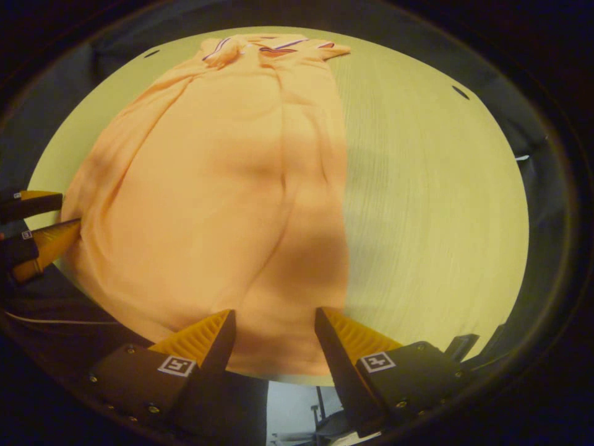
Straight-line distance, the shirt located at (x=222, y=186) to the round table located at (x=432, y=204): 186 mm.
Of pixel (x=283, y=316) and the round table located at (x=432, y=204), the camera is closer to pixel (x=283, y=316).
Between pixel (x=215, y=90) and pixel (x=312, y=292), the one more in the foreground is pixel (x=312, y=292).
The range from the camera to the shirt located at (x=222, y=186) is 142 mm.
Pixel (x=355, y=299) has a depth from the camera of 140 mm.
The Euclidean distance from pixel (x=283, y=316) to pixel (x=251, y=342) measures 36 mm.
